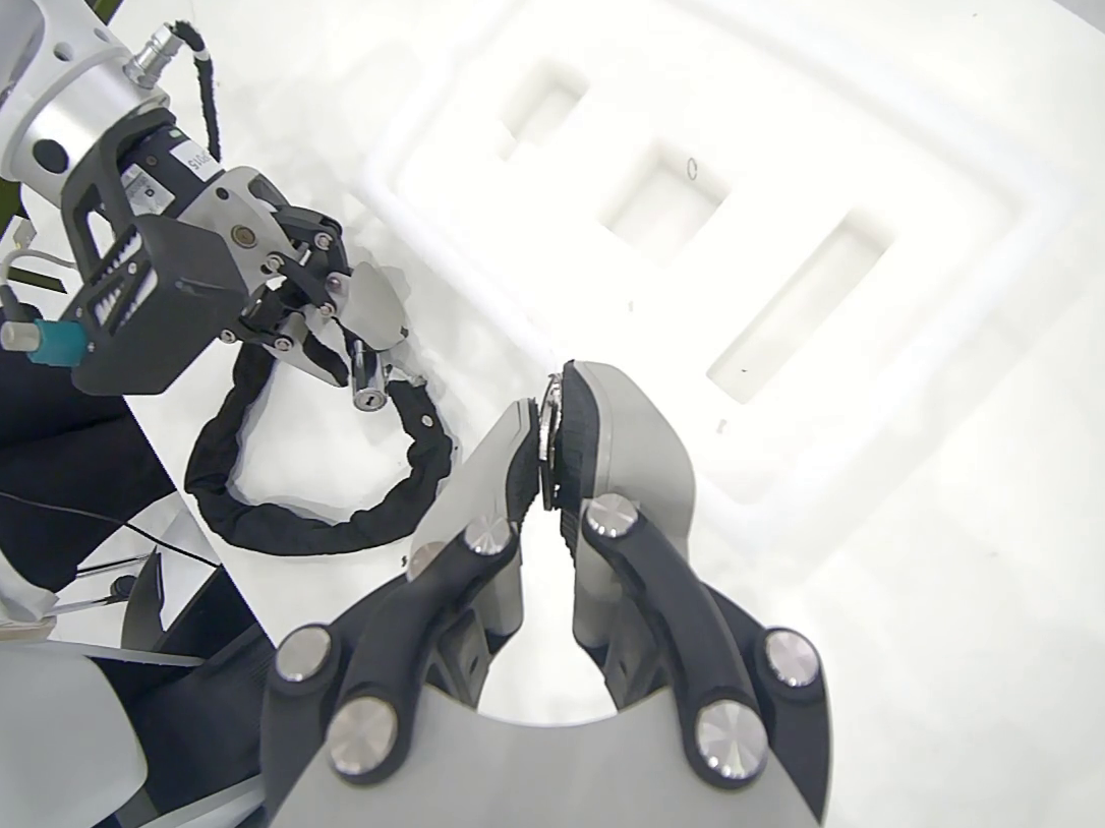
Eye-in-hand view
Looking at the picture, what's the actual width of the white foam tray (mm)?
191
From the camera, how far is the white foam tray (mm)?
242
